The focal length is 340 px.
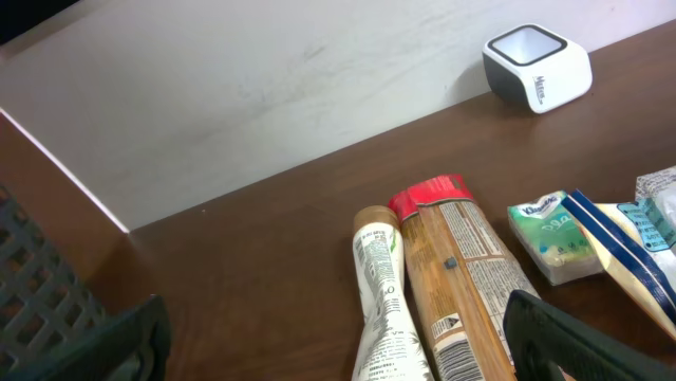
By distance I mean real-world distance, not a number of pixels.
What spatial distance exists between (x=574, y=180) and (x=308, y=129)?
418 millimetres

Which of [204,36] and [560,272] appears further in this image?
[204,36]

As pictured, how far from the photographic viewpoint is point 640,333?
0.21m

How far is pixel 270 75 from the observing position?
0.57 metres

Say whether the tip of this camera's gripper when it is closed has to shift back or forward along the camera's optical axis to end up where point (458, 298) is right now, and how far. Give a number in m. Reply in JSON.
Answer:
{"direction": "forward", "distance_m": 0.146}

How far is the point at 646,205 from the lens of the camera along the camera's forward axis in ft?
0.69

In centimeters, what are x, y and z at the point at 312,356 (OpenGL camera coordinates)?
(-2.3, -14.0, -29.1)

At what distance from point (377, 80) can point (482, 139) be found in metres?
0.21

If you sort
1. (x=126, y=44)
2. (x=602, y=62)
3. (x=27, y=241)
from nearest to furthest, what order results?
(x=27, y=241)
(x=602, y=62)
(x=126, y=44)

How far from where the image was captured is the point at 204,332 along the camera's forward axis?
1.214 ft

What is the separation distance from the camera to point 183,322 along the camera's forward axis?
0.40 metres

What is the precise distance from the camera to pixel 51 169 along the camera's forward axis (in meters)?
0.66

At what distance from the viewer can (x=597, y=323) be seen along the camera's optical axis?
0.22 metres

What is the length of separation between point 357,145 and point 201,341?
399mm

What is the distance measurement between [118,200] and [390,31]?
24.72 inches

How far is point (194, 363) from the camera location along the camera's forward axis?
33.8 cm

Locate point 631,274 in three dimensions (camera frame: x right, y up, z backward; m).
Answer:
(0.166, -0.047, -0.192)

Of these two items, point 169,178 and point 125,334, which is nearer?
point 125,334

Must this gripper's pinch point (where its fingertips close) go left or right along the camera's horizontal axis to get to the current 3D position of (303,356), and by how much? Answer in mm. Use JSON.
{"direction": "left", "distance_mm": 30}

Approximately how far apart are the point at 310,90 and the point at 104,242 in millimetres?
527

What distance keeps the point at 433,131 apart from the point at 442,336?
1.240 feet

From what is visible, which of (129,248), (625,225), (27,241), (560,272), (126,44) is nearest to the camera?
(625,225)

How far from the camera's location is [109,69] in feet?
1.88

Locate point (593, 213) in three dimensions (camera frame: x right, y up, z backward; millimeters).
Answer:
(160, -14, -215)

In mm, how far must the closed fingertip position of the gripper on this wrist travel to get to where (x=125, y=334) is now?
51

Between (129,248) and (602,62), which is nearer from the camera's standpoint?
(602,62)

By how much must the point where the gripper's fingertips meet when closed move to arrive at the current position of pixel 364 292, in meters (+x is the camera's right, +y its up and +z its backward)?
(0.022, -0.051, -0.192)
